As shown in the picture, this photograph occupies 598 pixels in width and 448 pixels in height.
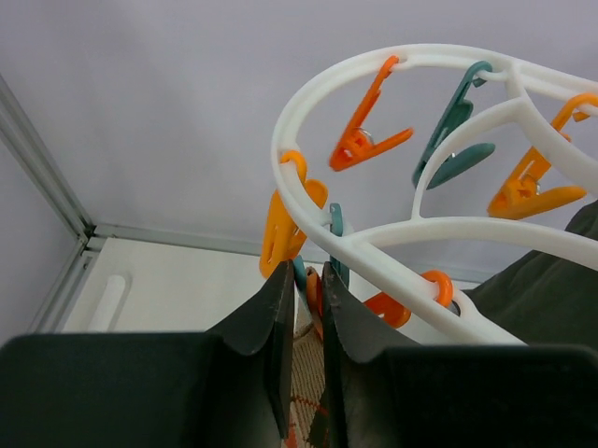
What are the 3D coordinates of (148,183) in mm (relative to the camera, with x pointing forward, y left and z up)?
(581, 249, 66)

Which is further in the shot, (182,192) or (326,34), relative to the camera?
(182,192)

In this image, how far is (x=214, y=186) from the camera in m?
0.571

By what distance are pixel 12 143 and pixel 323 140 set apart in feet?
1.386

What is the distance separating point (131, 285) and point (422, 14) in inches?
22.04

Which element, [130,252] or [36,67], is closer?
[36,67]

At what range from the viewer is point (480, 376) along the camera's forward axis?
3.1cm

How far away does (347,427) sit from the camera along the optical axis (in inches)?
2.59

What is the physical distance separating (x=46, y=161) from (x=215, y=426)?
0.641m

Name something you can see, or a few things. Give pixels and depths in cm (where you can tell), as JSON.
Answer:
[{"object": "tan argyle sock", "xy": [310, 372]}, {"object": "clip", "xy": [314, 291], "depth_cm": 13.5}]

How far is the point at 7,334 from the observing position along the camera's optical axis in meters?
0.540

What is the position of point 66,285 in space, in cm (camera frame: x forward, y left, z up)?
(61.7, 40.5, -10.3)

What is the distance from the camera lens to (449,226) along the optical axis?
144 millimetres

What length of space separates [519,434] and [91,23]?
49.3 centimetres

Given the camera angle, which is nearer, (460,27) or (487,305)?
(460,27)

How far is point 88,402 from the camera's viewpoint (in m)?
0.030

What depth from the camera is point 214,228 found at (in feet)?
2.160

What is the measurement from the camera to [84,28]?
1.286ft
